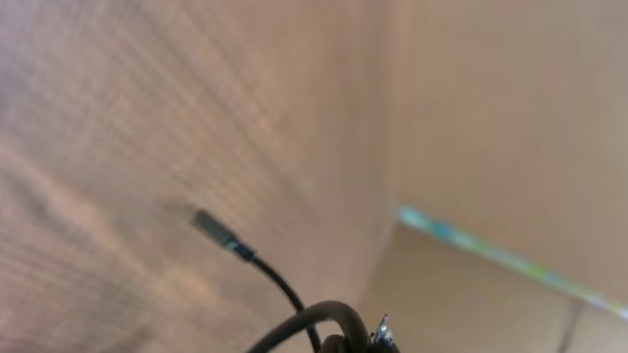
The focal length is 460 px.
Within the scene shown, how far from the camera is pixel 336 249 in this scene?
2.029ft

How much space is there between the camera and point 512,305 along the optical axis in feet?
3.133

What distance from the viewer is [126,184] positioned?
211 millimetres

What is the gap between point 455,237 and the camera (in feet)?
3.430

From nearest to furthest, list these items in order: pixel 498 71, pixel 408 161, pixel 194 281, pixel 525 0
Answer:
pixel 194 281, pixel 525 0, pixel 498 71, pixel 408 161

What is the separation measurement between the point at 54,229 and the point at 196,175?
84mm

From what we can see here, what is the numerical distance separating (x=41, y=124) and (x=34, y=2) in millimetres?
39

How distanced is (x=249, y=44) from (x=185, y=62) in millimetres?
49

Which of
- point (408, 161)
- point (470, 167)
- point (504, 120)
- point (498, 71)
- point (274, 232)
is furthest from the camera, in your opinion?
point (408, 161)

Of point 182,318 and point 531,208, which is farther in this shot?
point 531,208

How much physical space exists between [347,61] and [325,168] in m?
0.106

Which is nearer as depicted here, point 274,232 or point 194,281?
point 194,281

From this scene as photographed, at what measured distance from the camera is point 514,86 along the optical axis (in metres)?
0.553

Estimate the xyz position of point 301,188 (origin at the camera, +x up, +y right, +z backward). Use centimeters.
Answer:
(-1.1, -1.0, -41.2)

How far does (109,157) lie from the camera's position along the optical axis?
0.644ft

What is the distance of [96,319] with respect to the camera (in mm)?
227

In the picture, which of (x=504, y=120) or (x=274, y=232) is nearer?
(x=274, y=232)

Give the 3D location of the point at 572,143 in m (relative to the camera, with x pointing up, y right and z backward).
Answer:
(0.045, 0.347, -0.583)

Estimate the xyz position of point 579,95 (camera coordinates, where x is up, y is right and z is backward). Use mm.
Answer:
(96, 312, -511)

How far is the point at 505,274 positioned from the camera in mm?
988

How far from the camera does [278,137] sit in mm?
332

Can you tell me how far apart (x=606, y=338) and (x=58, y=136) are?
1070mm
